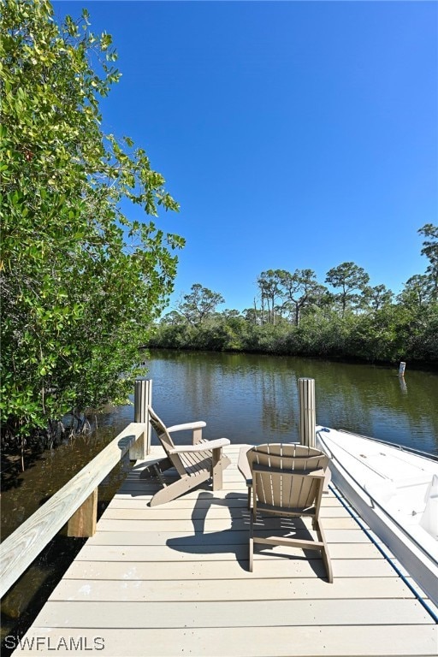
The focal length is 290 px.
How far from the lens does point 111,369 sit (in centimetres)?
530

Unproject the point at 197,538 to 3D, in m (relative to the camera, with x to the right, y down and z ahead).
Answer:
(-0.18, 1.69, 2.35)

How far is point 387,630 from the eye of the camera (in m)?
1.56

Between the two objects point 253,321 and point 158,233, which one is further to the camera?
point 253,321

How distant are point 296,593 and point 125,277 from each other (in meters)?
4.07

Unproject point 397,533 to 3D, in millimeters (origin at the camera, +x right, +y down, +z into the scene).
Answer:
(1338, 1537, 2191)

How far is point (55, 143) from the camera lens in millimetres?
2770

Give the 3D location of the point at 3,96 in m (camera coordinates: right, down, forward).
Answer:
(-1.71, -1.85, 2.33)

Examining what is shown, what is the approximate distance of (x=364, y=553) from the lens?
217 cm

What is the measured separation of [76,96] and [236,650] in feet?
16.9

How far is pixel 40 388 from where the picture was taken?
167 inches

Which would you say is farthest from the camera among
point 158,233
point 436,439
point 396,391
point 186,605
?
point 396,391

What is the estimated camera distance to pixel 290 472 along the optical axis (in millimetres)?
2086

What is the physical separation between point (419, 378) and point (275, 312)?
33256 millimetres

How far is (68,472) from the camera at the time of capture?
5.12m

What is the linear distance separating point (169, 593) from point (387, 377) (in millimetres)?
18254

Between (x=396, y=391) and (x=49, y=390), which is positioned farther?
(x=396, y=391)

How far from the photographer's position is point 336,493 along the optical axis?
3.10 m

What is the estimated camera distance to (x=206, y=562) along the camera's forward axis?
81.7 inches

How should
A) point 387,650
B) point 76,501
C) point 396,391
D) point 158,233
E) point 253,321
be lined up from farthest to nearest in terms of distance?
point 253,321 → point 396,391 → point 158,233 → point 76,501 → point 387,650

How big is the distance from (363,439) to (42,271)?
5.77m

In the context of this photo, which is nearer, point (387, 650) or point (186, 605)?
point (387, 650)

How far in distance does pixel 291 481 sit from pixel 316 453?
0.27 meters
